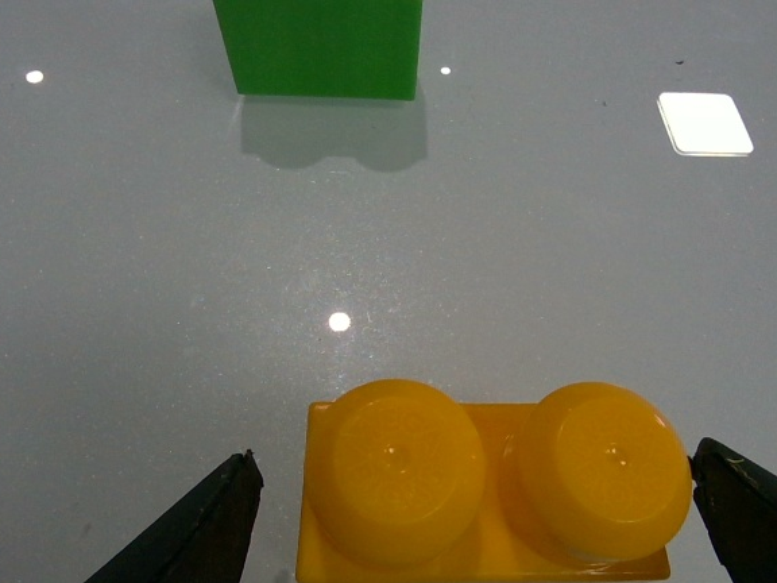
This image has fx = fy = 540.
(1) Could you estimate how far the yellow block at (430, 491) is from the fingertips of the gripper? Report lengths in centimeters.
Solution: 2.7 centimeters
